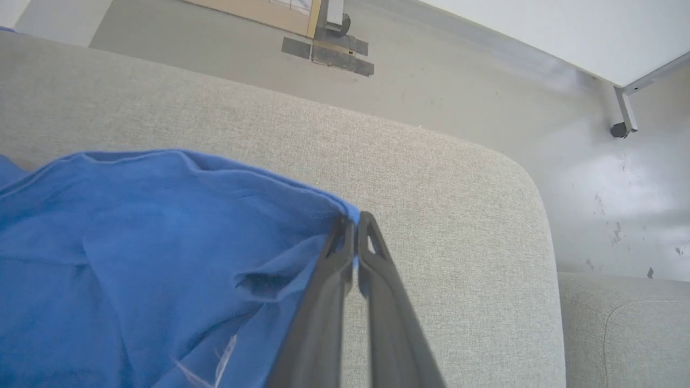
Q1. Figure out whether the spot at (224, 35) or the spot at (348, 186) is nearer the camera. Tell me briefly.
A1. the spot at (348, 186)

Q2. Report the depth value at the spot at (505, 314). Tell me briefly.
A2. Somewhere near 25.1 cm.

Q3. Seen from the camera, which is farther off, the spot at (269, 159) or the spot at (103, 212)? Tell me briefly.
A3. Farther: the spot at (269, 159)

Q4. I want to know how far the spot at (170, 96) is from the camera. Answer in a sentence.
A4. I'd say 21.5 cm.

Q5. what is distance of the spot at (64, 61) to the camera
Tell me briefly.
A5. 19.8 cm, roughly.

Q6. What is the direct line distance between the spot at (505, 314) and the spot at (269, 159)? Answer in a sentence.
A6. It's about 26.1 cm.

